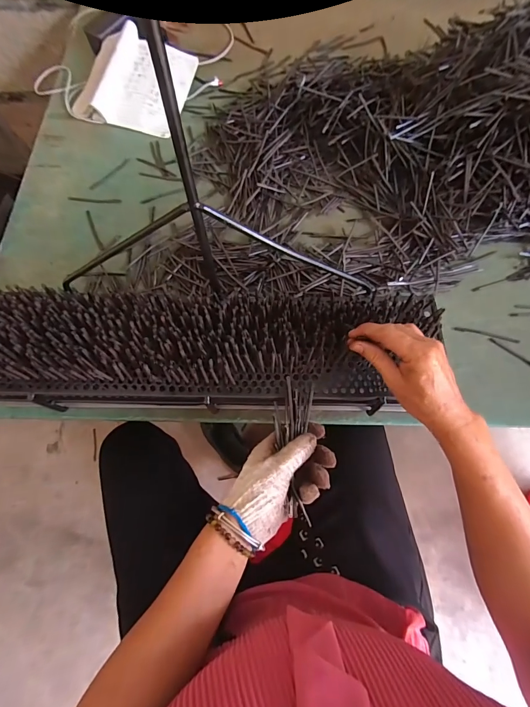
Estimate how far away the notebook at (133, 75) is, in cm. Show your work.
Endpoints: (129, 19), (82, 117)
Physical span ~ 22.5 cm
Span in the image = sqrt((129 - 82)**2 + (117 - 19)**2) = 109 px
Focal length ~ 340 px
Depth = focal length * physical span / span in the image = 340 * 22.5 / 109 = 70.2 cm
